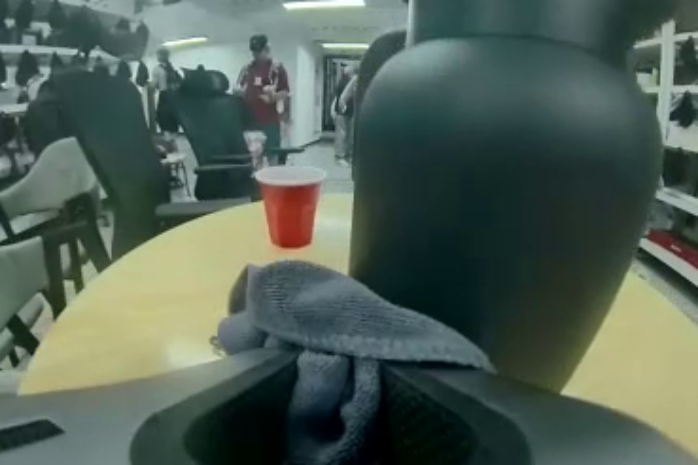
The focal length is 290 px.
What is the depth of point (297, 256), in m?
0.302
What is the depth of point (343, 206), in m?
0.468
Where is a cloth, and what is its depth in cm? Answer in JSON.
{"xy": [341, 348], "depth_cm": 8.4}
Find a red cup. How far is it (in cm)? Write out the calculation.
Position in the image: (292, 206)
Endpoints: (263, 206), (316, 206)
Apparent size = 316 - 263 = 53 px
Physical size ≈ 5.6 cm
Distance from the camera = focal length × physical size / apparent size = 290 × 5.6 / 53 = 30.6 cm
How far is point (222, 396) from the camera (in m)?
0.069
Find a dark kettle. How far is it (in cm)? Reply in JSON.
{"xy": [509, 186], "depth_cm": 7.4}
